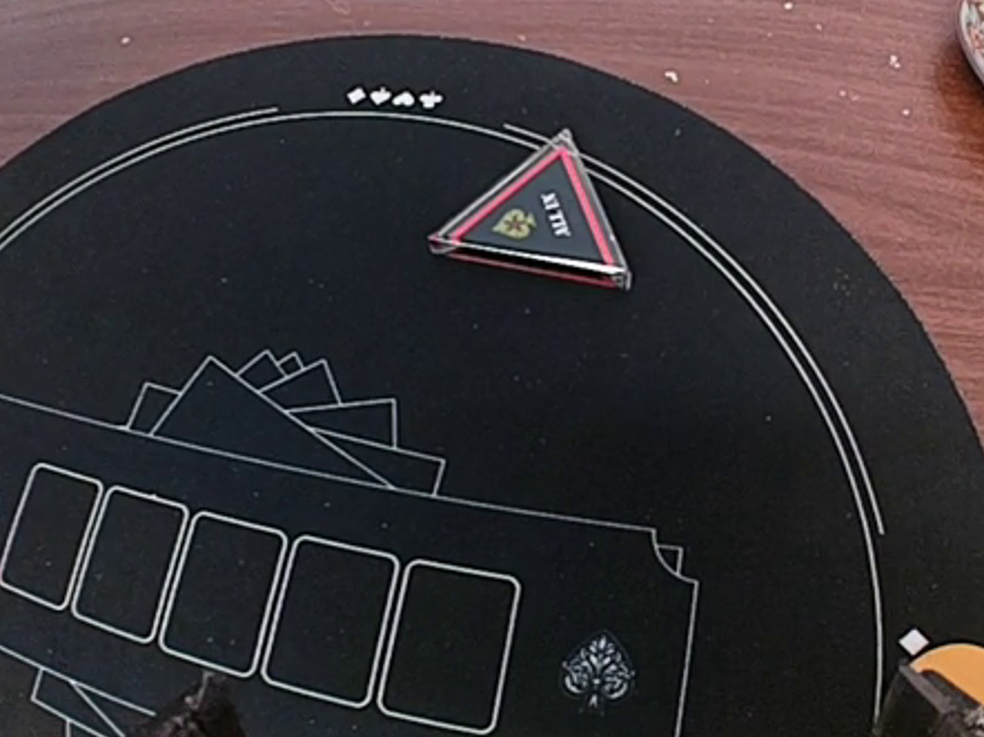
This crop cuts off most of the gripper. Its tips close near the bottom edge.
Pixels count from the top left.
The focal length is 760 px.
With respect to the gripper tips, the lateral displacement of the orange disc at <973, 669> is 12.2 cm to the right.
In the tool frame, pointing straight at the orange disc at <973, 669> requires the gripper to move down.
